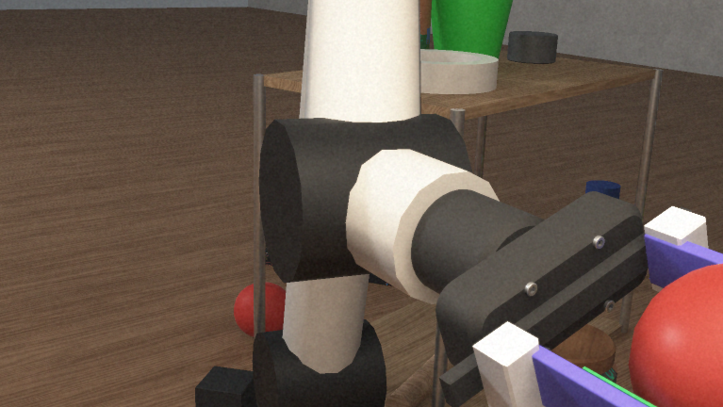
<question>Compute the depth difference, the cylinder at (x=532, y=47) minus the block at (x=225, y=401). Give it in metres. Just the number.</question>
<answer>0.163</answer>
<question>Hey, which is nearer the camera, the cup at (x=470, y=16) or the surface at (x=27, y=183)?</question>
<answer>cup at (x=470, y=16)</answer>
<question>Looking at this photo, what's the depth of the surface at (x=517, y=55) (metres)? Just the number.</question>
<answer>0.922</answer>
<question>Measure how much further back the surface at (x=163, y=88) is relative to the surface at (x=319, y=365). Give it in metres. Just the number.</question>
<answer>1.881</answer>
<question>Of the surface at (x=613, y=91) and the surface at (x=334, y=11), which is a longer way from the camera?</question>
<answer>surface at (x=613, y=91)</answer>
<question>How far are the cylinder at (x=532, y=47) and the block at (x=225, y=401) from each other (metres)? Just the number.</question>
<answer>0.477</answer>
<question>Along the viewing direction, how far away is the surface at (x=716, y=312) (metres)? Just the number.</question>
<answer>0.237</answer>
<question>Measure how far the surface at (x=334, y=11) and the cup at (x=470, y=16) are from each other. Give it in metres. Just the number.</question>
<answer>0.423</answer>
